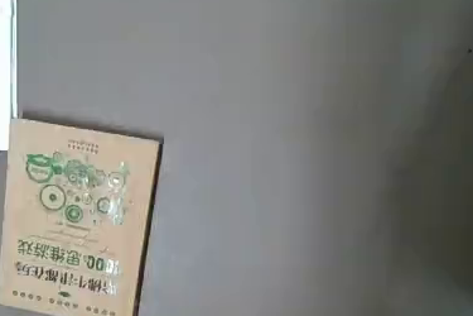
Please work out how wide the tan-brown book at [80, 185] is. No need to be exact.
Answer:
0.17 m.
